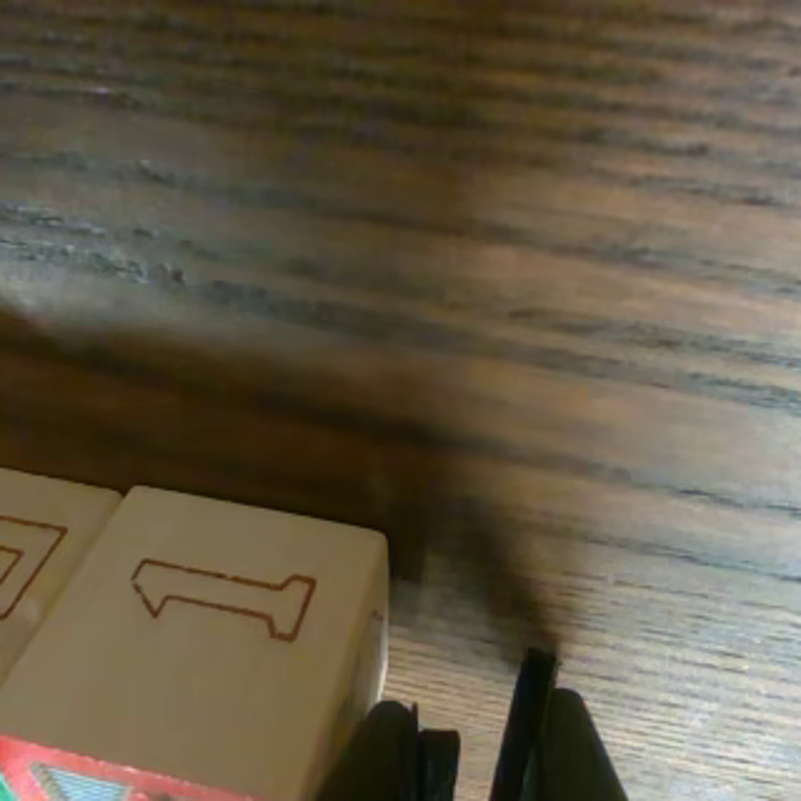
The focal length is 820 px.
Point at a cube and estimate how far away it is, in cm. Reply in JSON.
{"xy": [181, 704], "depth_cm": 7.3}
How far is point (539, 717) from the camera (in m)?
0.09
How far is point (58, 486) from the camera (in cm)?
9.1
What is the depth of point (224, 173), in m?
0.06
